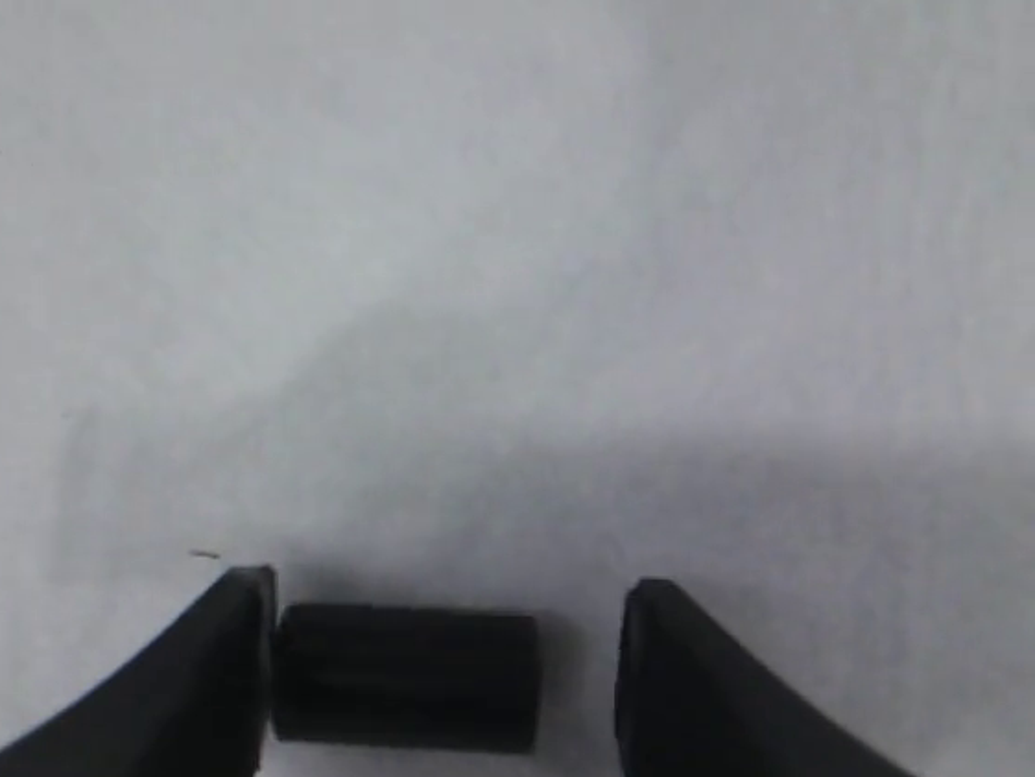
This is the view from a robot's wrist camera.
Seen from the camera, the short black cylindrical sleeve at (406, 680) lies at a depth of 4.3 inches.
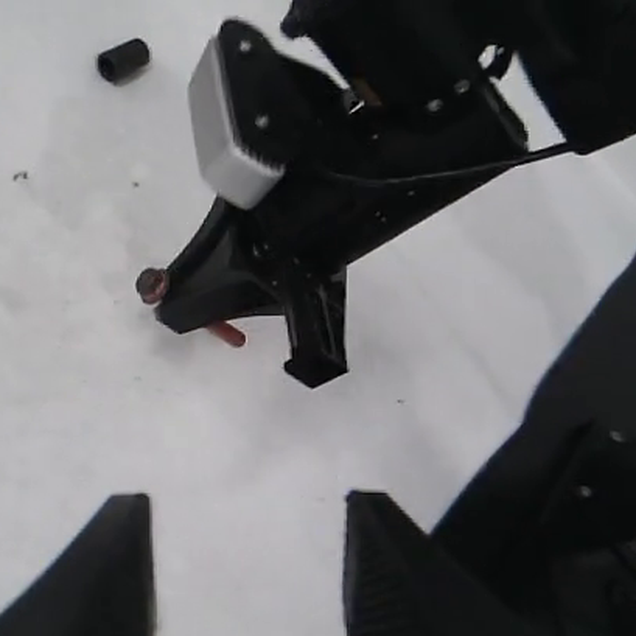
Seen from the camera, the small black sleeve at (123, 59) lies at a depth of 19.1 inches.
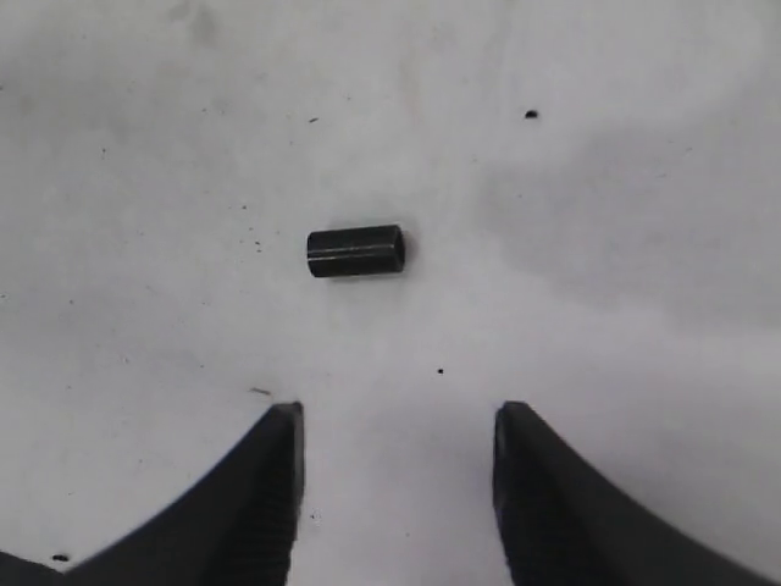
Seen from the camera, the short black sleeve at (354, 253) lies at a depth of 8.8 inches.
